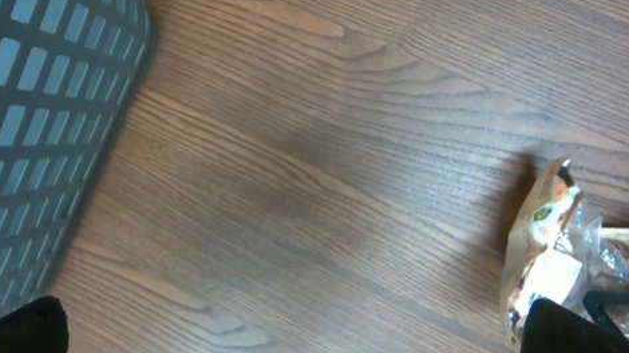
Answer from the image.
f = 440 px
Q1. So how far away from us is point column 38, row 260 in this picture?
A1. 376 millimetres.

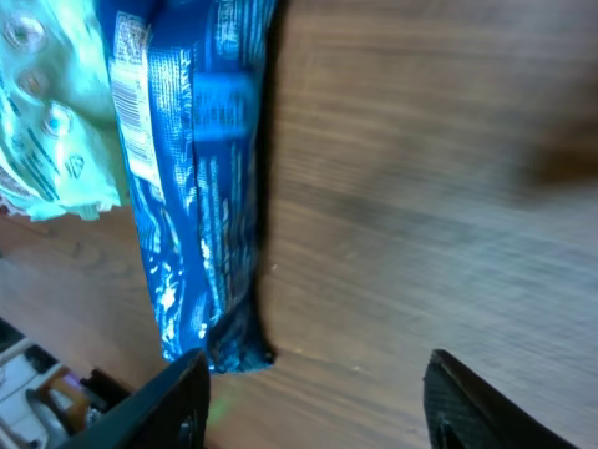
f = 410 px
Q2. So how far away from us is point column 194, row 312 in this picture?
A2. 158 millimetres.

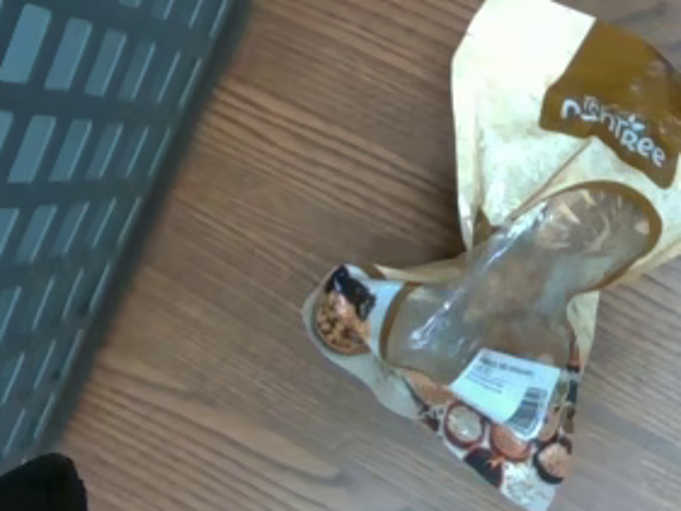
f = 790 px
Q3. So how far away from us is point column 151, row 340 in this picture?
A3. 456 millimetres.

